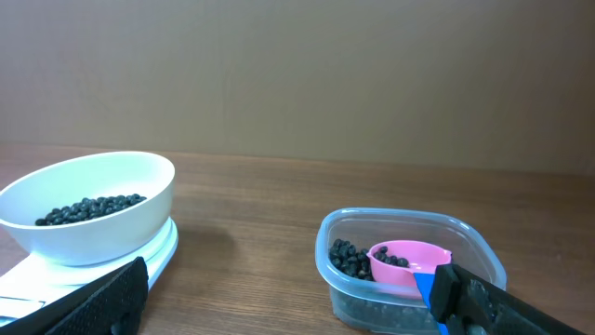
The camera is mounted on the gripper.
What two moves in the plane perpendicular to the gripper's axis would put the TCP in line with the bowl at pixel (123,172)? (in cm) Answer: Left: 22.9 cm, then down: 10.1 cm.
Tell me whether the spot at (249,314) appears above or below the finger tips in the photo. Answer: Below.
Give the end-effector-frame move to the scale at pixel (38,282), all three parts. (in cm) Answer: Left: 25.7 cm, then down: 15.8 cm, then forward: 15.0 cm.
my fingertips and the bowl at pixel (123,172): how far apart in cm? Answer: 37.9 cm.
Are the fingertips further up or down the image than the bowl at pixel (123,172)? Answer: Down.
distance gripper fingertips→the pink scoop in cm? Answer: 26.0 cm.
